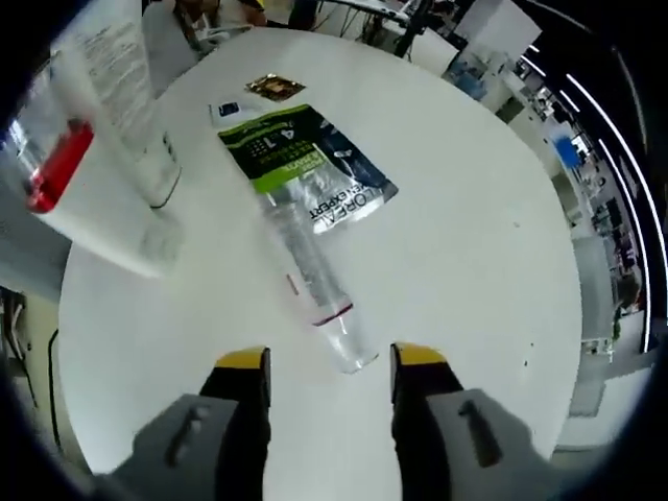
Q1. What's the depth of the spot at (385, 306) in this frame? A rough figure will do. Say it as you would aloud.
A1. One hundred sixty-nine millimetres.

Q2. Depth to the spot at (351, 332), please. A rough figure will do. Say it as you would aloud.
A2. One hundred thirty-four millimetres.

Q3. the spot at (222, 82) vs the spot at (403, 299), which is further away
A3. The spot at (222, 82).

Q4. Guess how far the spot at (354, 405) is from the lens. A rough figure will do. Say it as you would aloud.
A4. One hundred thirty-six millimetres.

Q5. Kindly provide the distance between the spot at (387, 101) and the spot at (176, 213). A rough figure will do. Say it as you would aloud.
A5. Three hundred twenty millimetres.

